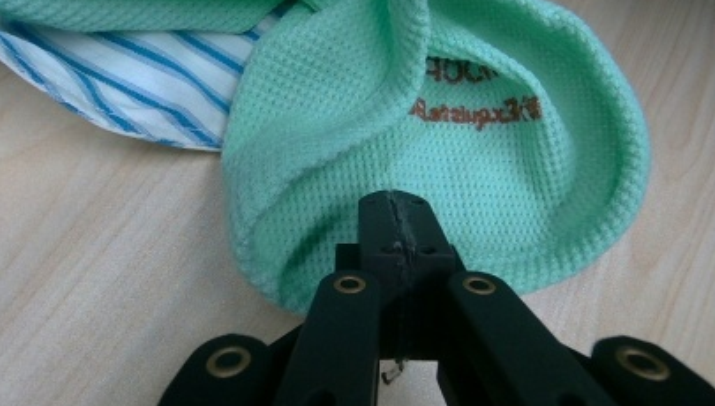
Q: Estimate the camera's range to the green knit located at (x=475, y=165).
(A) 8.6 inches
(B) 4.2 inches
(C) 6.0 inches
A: B
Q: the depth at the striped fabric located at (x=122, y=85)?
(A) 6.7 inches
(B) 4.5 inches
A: B
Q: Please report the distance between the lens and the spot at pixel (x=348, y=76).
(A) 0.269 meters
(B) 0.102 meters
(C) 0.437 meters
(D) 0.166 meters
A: B
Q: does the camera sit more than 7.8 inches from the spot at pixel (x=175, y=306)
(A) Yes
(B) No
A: B
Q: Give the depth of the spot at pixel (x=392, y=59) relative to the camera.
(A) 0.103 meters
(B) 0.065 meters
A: A
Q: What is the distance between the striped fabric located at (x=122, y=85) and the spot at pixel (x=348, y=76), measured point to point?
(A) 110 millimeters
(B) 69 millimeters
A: B
